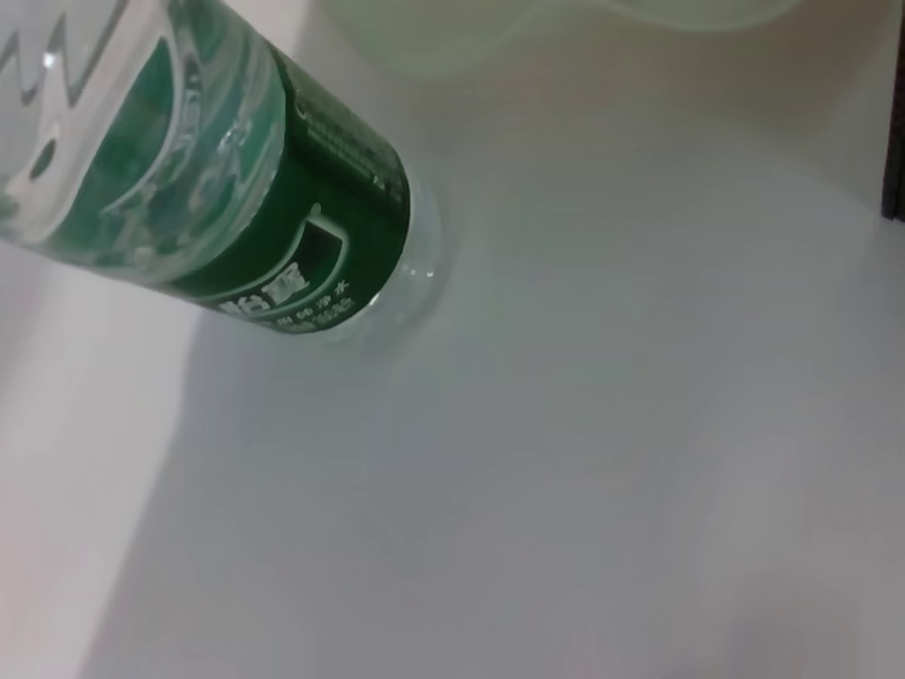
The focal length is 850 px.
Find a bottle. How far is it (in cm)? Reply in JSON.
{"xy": [177, 161], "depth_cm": 14.9}
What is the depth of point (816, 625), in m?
0.187
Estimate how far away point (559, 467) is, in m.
0.216
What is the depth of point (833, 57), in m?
0.209
